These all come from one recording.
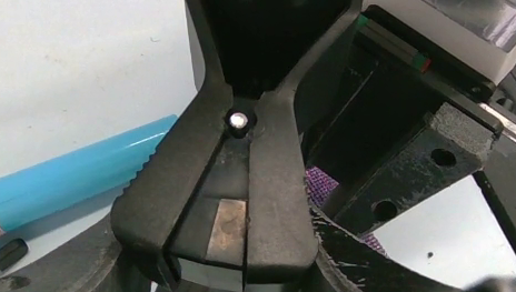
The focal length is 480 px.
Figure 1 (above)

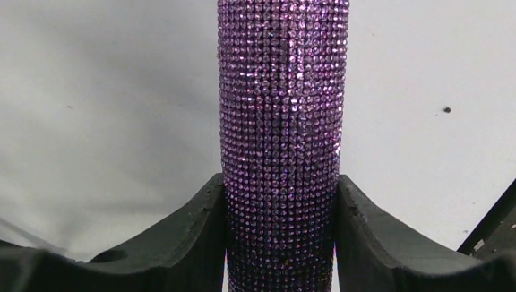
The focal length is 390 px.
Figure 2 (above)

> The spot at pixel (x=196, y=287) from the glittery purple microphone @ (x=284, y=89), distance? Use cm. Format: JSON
{"result_cm": 5.4}
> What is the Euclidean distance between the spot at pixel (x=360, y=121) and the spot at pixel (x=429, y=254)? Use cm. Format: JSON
{"result_cm": 13.4}
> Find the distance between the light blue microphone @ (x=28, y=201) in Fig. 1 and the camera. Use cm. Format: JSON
{"result_cm": 29.3}
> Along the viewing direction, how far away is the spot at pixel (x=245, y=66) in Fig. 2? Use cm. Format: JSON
{"result_cm": 10.6}
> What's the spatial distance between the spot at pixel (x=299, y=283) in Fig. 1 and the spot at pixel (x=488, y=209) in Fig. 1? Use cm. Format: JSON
{"result_cm": 27.8}
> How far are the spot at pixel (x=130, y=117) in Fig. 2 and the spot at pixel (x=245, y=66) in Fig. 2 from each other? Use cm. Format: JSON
{"result_cm": 13.8}
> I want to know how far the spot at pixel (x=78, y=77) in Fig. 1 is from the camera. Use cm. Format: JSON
{"result_cm": 37.4}
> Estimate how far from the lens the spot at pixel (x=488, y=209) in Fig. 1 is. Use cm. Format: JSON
{"result_cm": 32.7}
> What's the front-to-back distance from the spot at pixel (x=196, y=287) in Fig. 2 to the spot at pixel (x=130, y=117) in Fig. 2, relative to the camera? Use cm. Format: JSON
{"result_cm": 14.3}
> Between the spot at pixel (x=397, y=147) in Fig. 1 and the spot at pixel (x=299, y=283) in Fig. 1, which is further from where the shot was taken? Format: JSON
{"result": "spot at pixel (x=397, y=147) in Fig. 1"}
